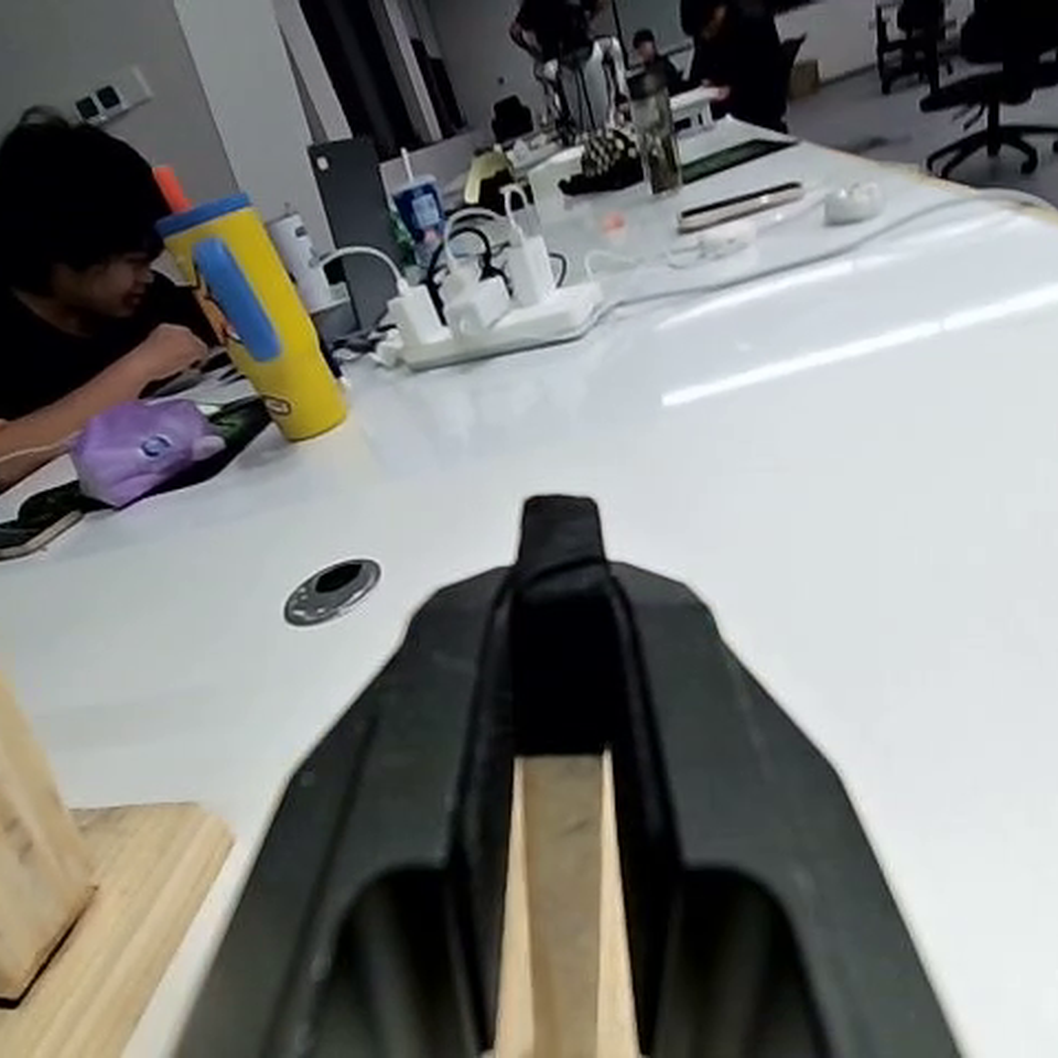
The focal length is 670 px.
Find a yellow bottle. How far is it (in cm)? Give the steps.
Pixel: (221, 243)
Edge pixels: (224, 336), (296, 298)
Apparent span = √((296 - 224)² + (336 - 298)²) = 81 px
Physical span ≈ 7.2 cm
Distance from the camera = focal length × physical span / apparent span = 670 × 7.2 / 81 = 59.6 cm
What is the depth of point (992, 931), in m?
0.153
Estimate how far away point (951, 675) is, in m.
0.212
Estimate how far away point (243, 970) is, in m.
0.049
